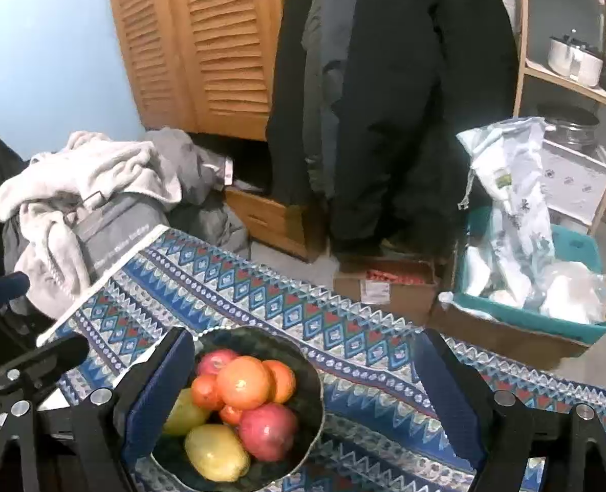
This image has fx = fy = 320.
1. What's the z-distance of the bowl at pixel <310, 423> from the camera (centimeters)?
32.4 centimeters
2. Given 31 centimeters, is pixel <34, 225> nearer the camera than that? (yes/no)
no
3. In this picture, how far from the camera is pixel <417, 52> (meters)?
0.439 meters
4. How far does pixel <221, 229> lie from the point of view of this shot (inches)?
40.6 inches
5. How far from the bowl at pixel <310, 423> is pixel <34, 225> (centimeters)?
64.5 centimeters
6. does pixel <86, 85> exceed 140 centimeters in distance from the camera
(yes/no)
no
